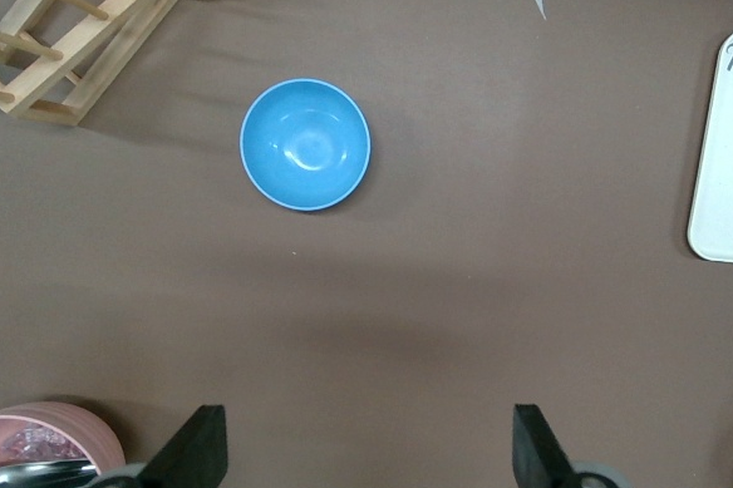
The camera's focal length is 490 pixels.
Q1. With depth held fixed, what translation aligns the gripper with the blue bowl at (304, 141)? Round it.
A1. left 10 centimeters, then up 13 centimeters

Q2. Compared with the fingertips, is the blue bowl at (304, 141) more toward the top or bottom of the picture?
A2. top

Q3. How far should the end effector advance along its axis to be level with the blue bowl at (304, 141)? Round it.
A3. 39 centimeters

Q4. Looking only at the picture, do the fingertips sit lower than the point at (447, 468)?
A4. no

